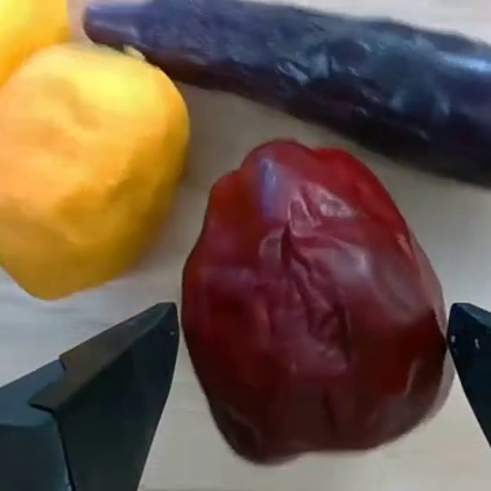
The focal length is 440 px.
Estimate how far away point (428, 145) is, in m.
0.135
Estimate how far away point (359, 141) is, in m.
0.146
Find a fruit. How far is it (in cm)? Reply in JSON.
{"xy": [79, 147], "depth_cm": 11.8}
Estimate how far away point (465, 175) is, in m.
0.140
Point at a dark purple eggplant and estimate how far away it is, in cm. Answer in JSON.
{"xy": [461, 108], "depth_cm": 12.8}
